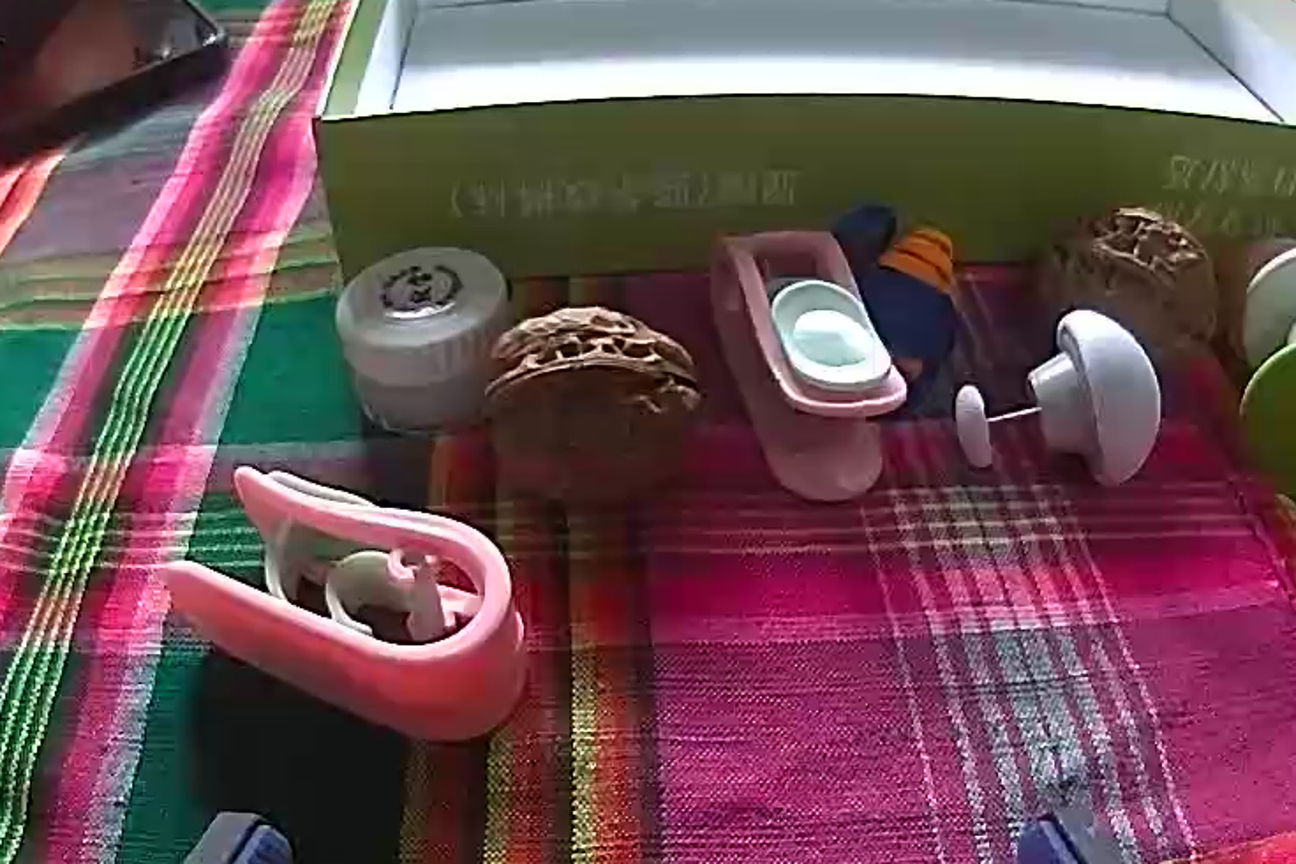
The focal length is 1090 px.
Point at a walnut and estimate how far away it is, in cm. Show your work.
Location: (595, 402)
Edges: (484, 405), (699, 405)
Span in pixels = 699 - 484 = 215 px
True span ≈ 2.9 cm
Distance from the camera = focal length × true span / span in pixels = 1090 × 2.9 / 215 = 14.7 cm
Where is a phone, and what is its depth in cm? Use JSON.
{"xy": [83, 50], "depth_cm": 26.2}
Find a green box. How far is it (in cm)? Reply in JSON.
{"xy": [833, 173], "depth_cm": 17.9}
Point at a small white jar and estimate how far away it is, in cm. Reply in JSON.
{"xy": [422, 332], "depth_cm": 15.5}
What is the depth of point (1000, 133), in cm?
17.4
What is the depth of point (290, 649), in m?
0.126
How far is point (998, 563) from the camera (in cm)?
15.0
